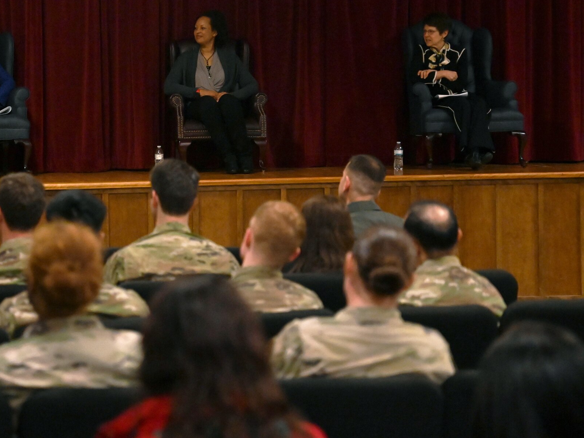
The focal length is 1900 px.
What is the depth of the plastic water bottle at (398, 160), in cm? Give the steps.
Endpoints: (398, 141), (398, 175)
Real size ≈ 22.7 cm
Apparent size = 175 - 141 = 34 px
Distance from the camera = focal length × real size / apparent size = 1900 × 22.7 / 34 = 1268.5 cm
